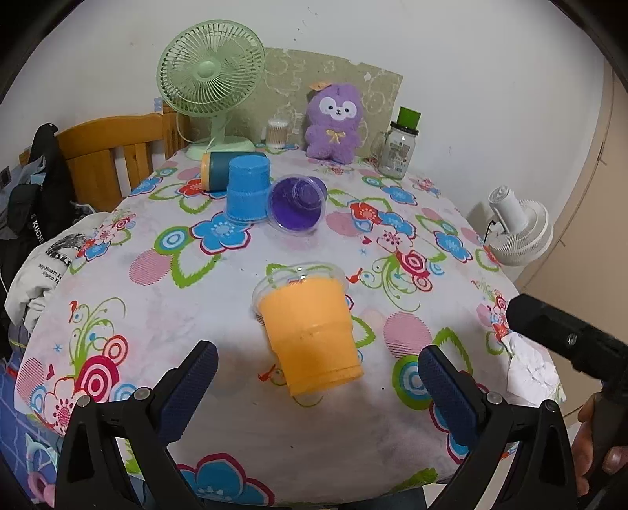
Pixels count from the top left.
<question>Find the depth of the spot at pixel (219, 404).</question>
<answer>0.15 meters</answer>
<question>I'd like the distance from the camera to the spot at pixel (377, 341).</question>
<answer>0.22 meters</answer>
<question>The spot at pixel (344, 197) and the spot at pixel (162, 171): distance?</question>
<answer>0.39 meters</answer>
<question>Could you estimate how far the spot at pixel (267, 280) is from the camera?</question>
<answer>0.25 meters</answer>
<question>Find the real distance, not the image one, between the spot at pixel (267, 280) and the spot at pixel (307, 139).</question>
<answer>0.45 meters</answer>
